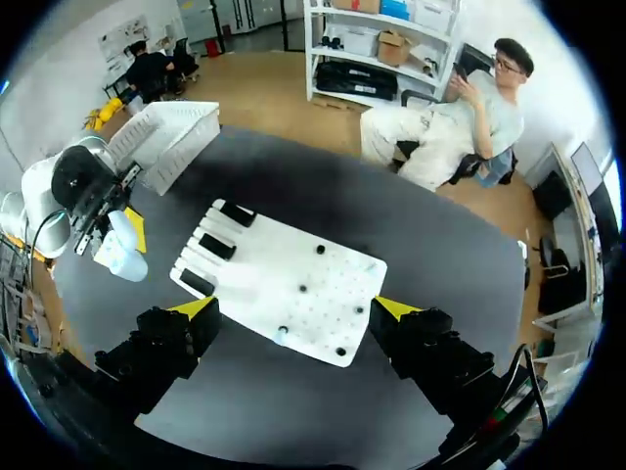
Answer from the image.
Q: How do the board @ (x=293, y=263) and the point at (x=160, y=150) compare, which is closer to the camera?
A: the board @ (x=293, y=263)
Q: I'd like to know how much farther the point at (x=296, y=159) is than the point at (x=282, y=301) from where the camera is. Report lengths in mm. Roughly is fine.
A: 122 mm
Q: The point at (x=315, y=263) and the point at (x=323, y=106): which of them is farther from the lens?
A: the point at (x=323, y=106)
